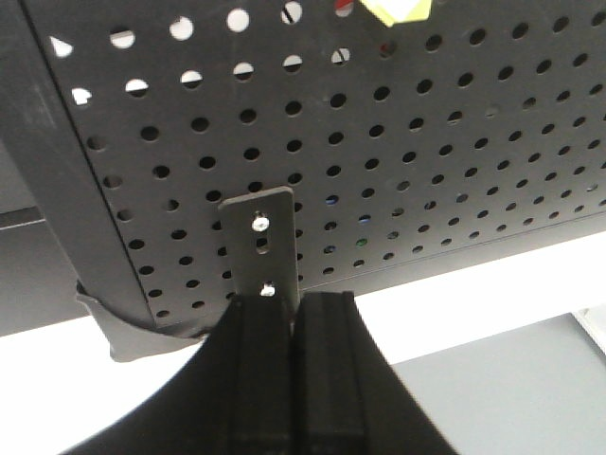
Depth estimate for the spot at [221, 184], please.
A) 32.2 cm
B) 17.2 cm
B
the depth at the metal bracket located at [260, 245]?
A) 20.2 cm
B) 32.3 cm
A
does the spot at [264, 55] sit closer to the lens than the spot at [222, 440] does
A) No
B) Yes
A
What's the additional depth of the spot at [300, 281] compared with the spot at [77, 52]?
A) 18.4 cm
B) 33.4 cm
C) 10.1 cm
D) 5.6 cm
C
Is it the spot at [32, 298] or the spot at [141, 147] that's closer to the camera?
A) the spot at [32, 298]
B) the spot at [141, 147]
B
